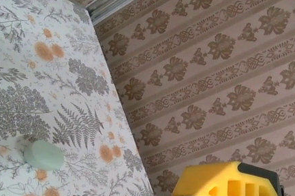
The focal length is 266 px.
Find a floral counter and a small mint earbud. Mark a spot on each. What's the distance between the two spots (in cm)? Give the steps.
Floral counter: pixel (0, 110), depth ≈ 39.3 cm
Small mint earbud: pixel (44, 155), depth ≈ 40.6 cm
Offset across the image ≈ 9.1 cm
Depth offset = 40.6 - 39.3 = 1.3 cm
Total distance = √(offset across the image² + depth offset²) = √(9.1² + 1.3²) = 9.2 cm
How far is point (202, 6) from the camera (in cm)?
68.2
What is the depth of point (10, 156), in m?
0.382
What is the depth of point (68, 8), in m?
0.646
